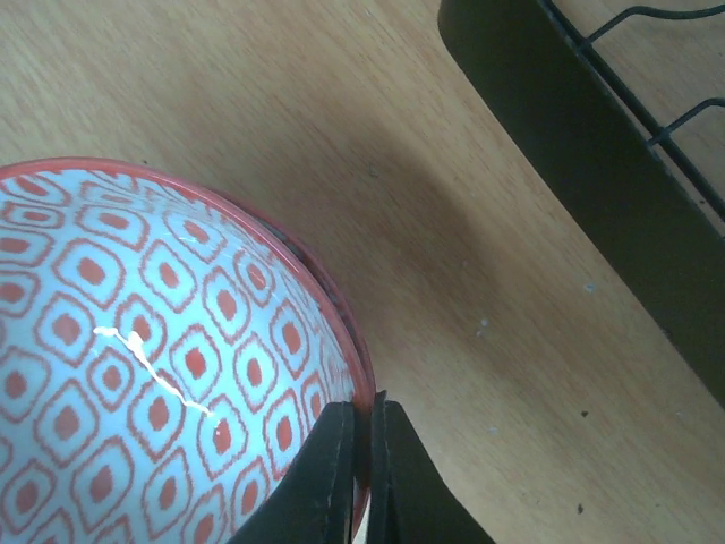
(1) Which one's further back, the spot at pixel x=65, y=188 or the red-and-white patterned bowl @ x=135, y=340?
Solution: the red-and-white patterned bowl @ x=135, y=340
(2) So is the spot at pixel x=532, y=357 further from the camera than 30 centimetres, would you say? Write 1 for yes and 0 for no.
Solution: 0
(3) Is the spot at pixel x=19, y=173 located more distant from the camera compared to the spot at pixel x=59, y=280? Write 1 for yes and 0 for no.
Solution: 0
